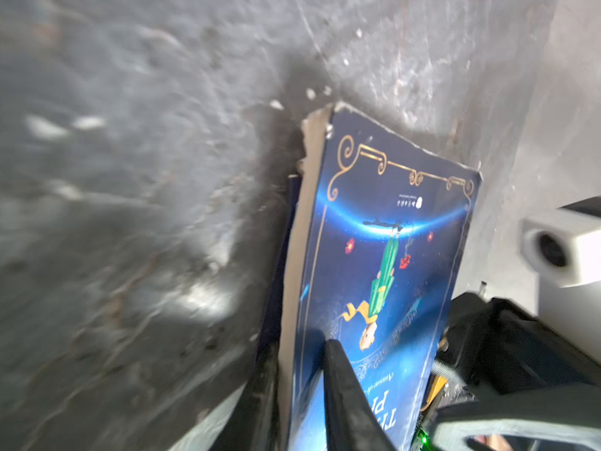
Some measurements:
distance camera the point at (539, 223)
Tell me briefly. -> I'd say 14.2 cm.
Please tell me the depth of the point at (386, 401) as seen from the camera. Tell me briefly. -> That's 15.4 cm.
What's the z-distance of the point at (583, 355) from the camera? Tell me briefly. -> Depth: 14.3 cm.
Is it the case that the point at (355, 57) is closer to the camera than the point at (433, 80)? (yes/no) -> Yes.
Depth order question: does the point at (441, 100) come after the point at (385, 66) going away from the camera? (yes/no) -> Yes.
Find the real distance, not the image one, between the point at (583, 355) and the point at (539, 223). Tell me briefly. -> 7.3 cm
